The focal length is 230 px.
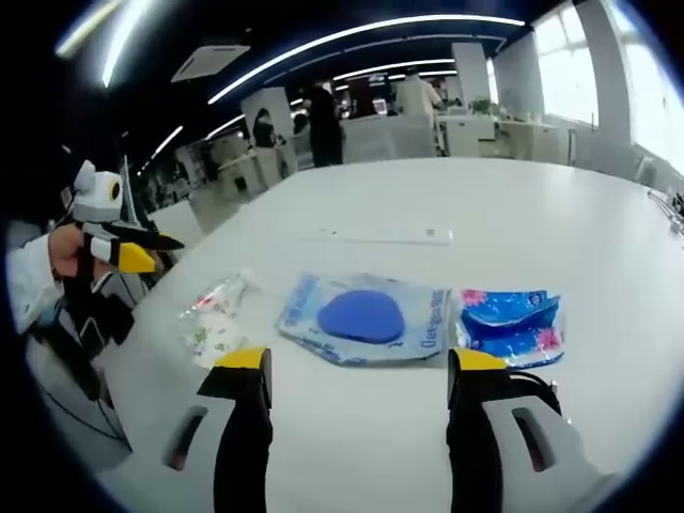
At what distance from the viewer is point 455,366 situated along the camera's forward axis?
85 millimetres

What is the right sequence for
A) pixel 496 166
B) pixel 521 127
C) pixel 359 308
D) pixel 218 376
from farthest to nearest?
pixel 521 127 > pixel 496 166 > pixel 359 308 > pixel 218 376

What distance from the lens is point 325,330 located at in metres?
0.262

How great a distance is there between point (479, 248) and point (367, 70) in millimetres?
5311

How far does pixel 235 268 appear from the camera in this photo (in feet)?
1.471

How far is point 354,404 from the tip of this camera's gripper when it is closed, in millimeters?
115

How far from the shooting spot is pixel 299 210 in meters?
0.638

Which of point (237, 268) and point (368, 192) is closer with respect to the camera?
point (237, 268)

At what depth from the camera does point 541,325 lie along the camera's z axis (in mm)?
181

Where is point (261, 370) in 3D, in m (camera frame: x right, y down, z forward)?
(-0.038, 0.050, 0.078)

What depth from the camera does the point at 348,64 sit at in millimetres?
3832

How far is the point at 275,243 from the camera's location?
50.1 centimetres

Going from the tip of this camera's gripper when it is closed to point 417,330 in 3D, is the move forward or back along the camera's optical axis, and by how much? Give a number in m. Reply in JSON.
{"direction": "forward", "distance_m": 0.104}

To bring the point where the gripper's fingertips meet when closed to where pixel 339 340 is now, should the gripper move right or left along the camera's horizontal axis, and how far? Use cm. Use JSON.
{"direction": "left", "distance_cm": 2.8}

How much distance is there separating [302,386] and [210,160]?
5.699 metres

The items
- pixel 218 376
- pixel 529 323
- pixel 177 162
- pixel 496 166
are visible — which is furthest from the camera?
pixel 177 162

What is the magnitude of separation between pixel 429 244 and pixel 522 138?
3.413 metres

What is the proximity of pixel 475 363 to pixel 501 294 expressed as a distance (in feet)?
0.691

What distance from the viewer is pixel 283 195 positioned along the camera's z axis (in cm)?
81.2

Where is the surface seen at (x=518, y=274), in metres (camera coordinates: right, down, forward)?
(0.240, 0.036, 0.265)

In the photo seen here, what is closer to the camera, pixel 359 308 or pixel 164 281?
pixel 359 308

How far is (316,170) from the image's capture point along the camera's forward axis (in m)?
1.035

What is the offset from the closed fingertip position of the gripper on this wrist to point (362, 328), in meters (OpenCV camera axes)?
(-0.001, 0.037, 0.124)

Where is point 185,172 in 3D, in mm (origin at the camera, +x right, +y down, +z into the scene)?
(-3822, -1742, 3863)

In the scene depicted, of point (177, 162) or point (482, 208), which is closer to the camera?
point (482, 208)

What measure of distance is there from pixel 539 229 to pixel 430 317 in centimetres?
30.9

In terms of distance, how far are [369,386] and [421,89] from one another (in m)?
2.653
